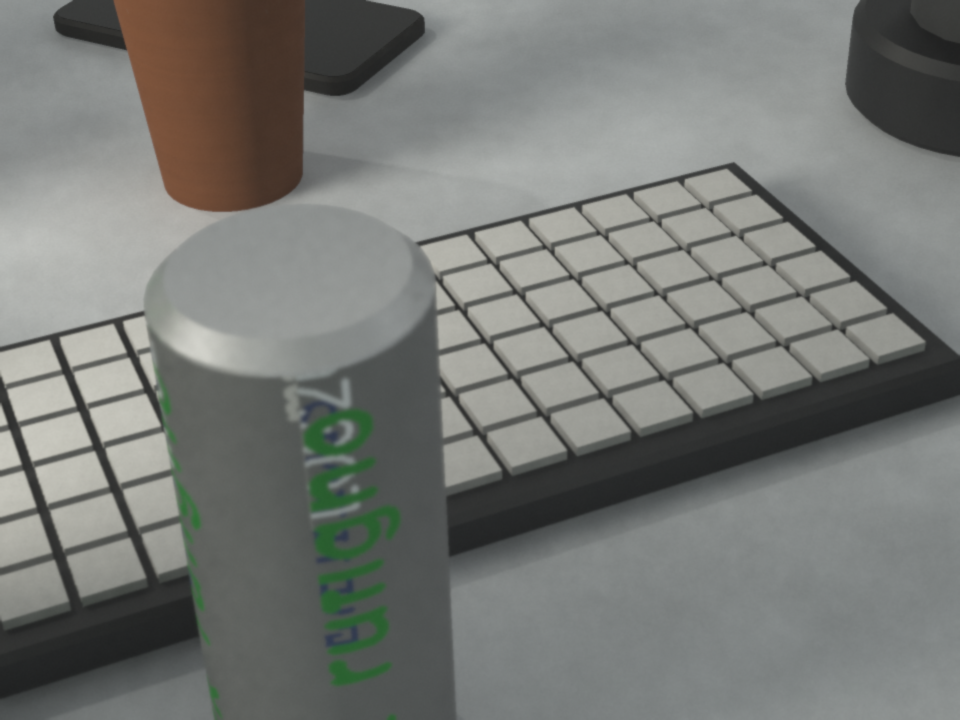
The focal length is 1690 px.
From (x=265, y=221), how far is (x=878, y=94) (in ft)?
1.147

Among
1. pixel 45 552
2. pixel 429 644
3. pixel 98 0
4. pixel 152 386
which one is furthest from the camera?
pixel 98 0

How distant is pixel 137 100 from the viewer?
65.3 centimetres

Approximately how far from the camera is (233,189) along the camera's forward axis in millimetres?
577

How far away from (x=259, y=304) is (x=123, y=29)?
0.942 feet

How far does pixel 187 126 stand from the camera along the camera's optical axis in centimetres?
56.1

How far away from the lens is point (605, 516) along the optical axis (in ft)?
1.476

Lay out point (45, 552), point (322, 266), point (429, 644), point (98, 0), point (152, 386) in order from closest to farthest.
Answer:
point (322, 266) → point (429, 644) → point (45, 552) → point (152, 386) → point (98, 0)

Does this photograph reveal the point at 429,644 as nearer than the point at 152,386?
Yes

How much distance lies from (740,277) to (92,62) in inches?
12.02

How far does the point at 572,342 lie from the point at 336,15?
261mm

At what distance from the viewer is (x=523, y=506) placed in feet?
1.433

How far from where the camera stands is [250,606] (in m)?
0.321

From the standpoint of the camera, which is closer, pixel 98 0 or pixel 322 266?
pixel 322 266

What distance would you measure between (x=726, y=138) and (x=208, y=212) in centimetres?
18.9

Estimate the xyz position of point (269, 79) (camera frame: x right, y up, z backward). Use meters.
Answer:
(-0.069, 0.093, -0.556)

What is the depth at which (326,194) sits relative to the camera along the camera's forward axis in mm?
591

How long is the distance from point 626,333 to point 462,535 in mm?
93

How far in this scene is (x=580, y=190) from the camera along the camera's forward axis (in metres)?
0.589

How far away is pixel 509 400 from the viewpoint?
464 mm

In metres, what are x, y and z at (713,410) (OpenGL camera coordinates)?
(0.064, -0.014, -0.461)

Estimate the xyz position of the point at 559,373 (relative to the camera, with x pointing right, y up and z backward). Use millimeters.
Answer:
(22, -4, -474)

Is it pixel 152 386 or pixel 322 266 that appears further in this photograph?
pixel 152 386
